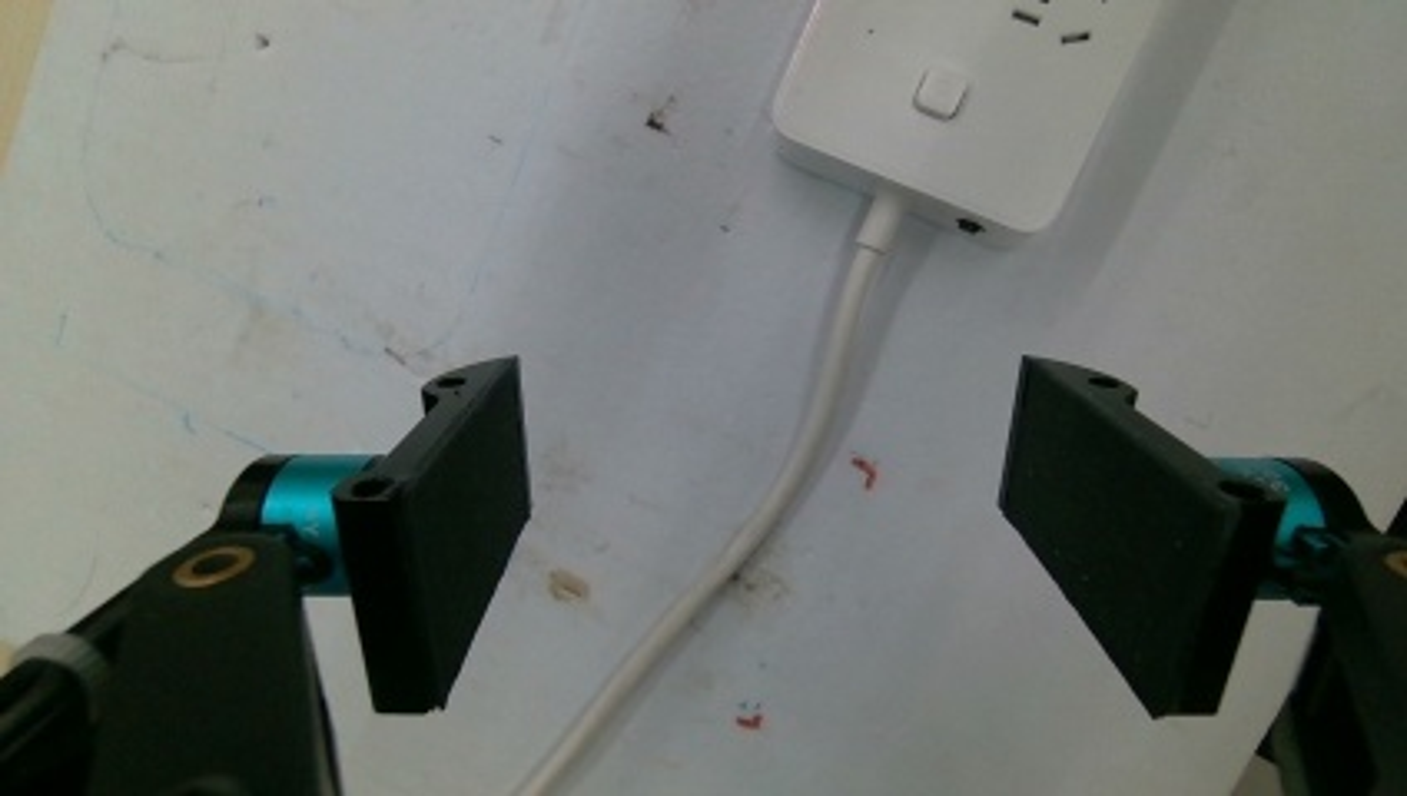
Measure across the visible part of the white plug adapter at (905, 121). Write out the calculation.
Actual span ≈ 8.9 cm
Edges: (774, 121), (1103, 121)
Apparent span = 1103 − 774 = 329 px
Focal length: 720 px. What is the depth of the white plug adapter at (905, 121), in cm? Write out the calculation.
Depth = focal length × actual span ÷ apparent span = 720 × 8.9 ÷ 329 = 19.5 cm
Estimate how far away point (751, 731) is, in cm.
24.7
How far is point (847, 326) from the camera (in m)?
0.225
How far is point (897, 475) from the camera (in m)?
0.235
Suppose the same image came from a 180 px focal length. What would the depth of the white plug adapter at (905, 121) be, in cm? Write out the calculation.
Depth = focal length × actual span ÷ apparent span = 180 × 8.9 ÷ 329 = 4.9 cm
